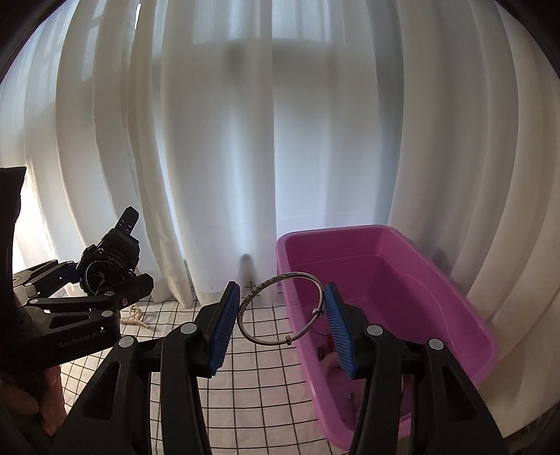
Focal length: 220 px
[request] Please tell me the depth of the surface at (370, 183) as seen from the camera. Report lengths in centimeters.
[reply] 39.1
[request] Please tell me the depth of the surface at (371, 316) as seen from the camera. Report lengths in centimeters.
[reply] 43.8
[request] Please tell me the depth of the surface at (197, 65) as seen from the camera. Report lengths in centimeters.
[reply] 23.7
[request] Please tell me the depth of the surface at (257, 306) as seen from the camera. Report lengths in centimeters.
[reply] 47.9
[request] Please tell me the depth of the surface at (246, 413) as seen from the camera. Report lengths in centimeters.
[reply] 26.3
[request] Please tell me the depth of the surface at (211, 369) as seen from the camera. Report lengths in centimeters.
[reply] 6.4
